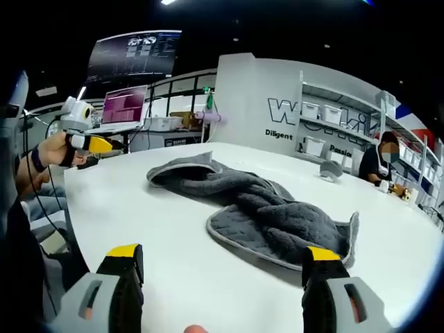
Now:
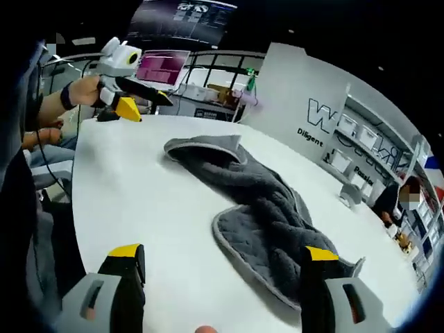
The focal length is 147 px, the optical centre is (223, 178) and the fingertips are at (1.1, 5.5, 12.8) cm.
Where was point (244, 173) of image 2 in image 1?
[221, 178]
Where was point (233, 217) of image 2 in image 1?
[223, 217]
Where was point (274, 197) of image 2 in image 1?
[252, 189]
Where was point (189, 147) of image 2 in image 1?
[168, 171]
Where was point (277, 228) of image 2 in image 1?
[263, 213]
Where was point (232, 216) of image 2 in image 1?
[222, 216]
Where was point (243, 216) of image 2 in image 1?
[231, 214]
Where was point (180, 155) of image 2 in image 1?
[162, 181]
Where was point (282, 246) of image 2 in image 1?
[273, 225]
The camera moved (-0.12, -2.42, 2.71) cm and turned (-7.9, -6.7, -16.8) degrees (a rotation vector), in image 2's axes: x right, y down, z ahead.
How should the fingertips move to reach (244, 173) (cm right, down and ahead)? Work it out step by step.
In image 1: (221, 178)
Lens distortion: small
Without the rotation = (221, 178) rotated by (7.9, 6.7, 16.8) degrees = (241, 160)
Disparity in y = 160 - 173 = -13 px
Pixels from centre = 160 - 178 = -18 px
Depth = (focal length * move down - pixels from centre * move ahead) / disparity = (147 * (-2.42) - (-18) * 2.71) / (-13) = (-355.74 - (-48.78)) / (-13) = -306.96 / (-13) = 23.6 cm
Right of the camera = (x - centre x) * depth / focal length = (244 - 223) * 23.6 / 147 = 3.4 cm
Down from the camera = (y - centre y) * depth / focal length = (173 - 178) * 23.6 / 147 = -0.8 cm
Offset = (right, down, depth) - fingertips = (3.4, -0.8, 23.6) - (1.1, 5.5, 12.8) = (2.3, -6.3, 10.8) cm
Between the fingers? no
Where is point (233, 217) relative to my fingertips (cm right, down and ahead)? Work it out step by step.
In image 1: (223, 217)
Lens distortion: small
Without the rotation = (223, 217) rotated by (7.9, 6.7, 16.8) degrees = (232, 197)
Disparity in y = 197 - 217 = -20 px
Pixels from centre = 197 - 178 = 19 px
Depth = (focal length * move down - pixels from centre * move ahead) / disparity = (147 * (-2.42) - 19 * 2.71) / (-20) = (-355.74 - 51.49) / (-20) = -407.23 / (-20) = 20.4 cm
Right of the camera ~ 1.5 cm
Down from the camera ~ 5.6 cm
Offset = (right, down, depth) - fingertips = (1.5, 5.6, 20.4) - (1.1, 5.5, 12.8) = (0.4, 0.1, 7.6) cm
Between the fingers? no
